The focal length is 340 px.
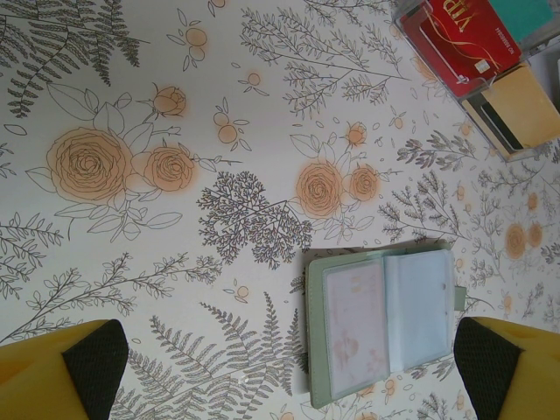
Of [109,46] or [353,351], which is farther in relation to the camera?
[353,351]

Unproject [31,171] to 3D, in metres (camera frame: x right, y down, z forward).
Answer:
(-0.127, -0.019, 0.170)

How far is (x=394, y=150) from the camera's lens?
28.5 cm

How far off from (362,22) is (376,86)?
0.166 feet

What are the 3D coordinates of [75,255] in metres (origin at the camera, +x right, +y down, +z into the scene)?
(-0.110, 0.024, 0.179)

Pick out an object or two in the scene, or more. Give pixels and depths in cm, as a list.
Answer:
- red card [459,39]: 28.0 cm

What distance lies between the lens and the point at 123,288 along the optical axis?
19.0 centimetres

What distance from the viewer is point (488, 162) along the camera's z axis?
0.346 m

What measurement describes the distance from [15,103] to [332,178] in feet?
0.633

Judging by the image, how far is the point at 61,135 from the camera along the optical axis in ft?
0.577

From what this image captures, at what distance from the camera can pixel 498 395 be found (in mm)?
76

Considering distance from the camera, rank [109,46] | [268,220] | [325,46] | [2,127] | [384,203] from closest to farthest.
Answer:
[2,127] → [109,46] → [268,220] → [325,46] → [384,203]

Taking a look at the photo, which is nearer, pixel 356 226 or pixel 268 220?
pixel 268 220

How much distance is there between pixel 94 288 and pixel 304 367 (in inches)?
5.92

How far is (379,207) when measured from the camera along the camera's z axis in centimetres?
27.7

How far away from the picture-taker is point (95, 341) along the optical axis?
8.0cm

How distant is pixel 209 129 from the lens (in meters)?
0.212

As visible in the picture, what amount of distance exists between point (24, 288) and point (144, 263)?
57mm
